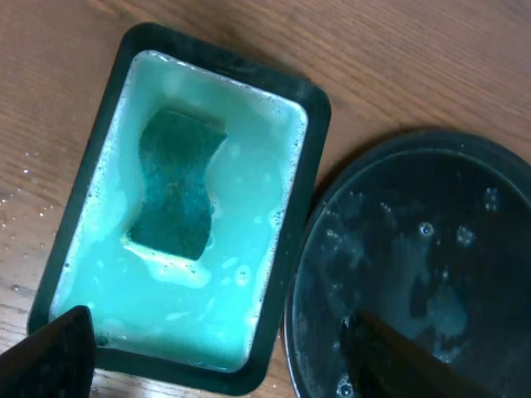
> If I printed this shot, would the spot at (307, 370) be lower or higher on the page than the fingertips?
The spot at (307, 370) is lower in the shot.
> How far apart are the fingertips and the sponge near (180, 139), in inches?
8.7 in from the fingertips.
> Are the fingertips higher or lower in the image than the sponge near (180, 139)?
The fingertips are lower in the image.
